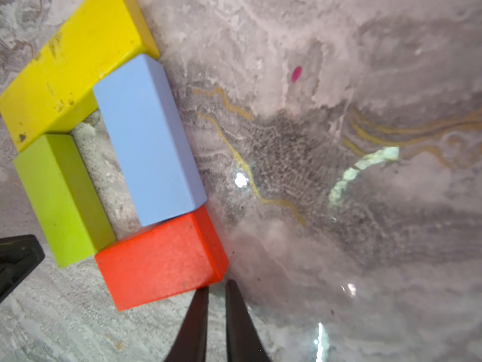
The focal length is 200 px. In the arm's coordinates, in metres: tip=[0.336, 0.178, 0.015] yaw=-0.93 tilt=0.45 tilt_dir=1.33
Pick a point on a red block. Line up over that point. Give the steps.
Red block: pixel (169, 260)
Spot straight below the gripper: (219, 287)
Offset right in the image: about -0.017 m
Offset up in the image: about 0.018 m
Image right, in the arm's axes = (cos(yaw), sin(yaw)) = (cos(-0.93), sin(-0.93)) = (0.598, -0.802)
Image up, in the arm's axes = (-sin(yaw), cos(yaw)) = (0.802, 0.598)
Move = offset right * image right + offset up * image up = -0.017 * (0.598, -0.802) + 0.018 * (0.802, 0.598) = (0.004, 0.024) m
Target = tip + move = (0.336, 0.178) + (0.004, 0.024) = (0.340, 0.202) m
Length of the move = sqrt(0.004^2 + 0.024^2) = 0.024 m
Already lined up (within 0.02 m)? 0.024 >= 0.02, so no
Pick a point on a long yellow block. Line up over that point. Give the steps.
Long yellow block: pixel (47, 101)
Spot straight below the gripper: (219, 287)
Offset right in the image: about -0.079 m
Offset up in the image: about 0.083 m
Image right, in the arm's axes = (cos(yaw), sin(yaw)) = (cos(-0.93), sin(-0.93)) = (0.598, -0.802)
Image up, in the arm's axes = (-sin(yaw), cos(yaw)) = (0.802, 0.598)
Move = offset right * image right + offset up * image up = -0.079 * (0.598, -0.802) + 0.083 * (0.802, 0.598) = (0.019, 0.113) m
Target = tip + move = (0.336, 0.178) + (0.019, 0.113) = (0.355, 0.291) m
Length of the move = sqrt(0.019^2 + 0.113^2) = 0.115 m
Already lined up (within 0.02 m)? 0.115 >= 0.02, so no
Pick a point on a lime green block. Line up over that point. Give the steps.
Lime green block: pixel (53, 174)
Spot straight below the gripper: (219, 287)
Offset right in the image: about -0.081 m
Offset up in the image: about 0.050 m
Image right, in the arm's axes = (cos(yaw), sin(yaw)) = (cos(-0.93), sin(-0.93)) = (0.598, -0.802)
Image up, in the arm's axes = (-sin(yaw), cos(yaw)) = (0.802, 0.598)
Move = offset right * image right + offset up * image up = -0.081 * (0.598, -0.802) + 0.050 * (0.802, 0.598) = (-0.008, 0.095) m
Target = tip + move = (0.336, 0.178) + (-0.008, 0.095) = (0.328, 0.273) m
Length of the move = sqrt((-0.008)^2 + 0.095^2) = 0.095 m
Already lined up (within 0.02 m)? 0.095 >= 0.02, so no
